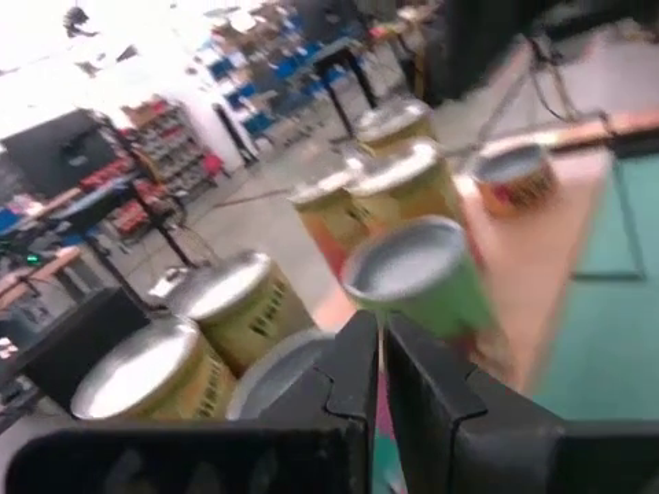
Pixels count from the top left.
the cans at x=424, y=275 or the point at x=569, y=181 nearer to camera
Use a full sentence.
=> In this photo, of the cans at x=424, y=275 and the point at x=569, y=181, the one closer to the camera is the cans at x=424, y=275.
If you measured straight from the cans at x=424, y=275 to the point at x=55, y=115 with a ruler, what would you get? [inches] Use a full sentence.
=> The 3D distance between the cans at x=424, y=275 and the point at x=55, y=115 comes to 128.9 inches.
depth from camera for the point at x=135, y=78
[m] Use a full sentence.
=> The camera sees the point at x=135, y=78 at a depth of 4.917 metres.
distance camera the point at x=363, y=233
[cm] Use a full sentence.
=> The distance between the lens and the point at x=363, y=233 is 32.4 centimetres.
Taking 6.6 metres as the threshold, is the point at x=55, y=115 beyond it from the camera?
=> No.
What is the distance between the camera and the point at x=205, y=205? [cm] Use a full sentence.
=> Measured from the camera, the point at x=205, y=205 is 531.2 centimetres away.
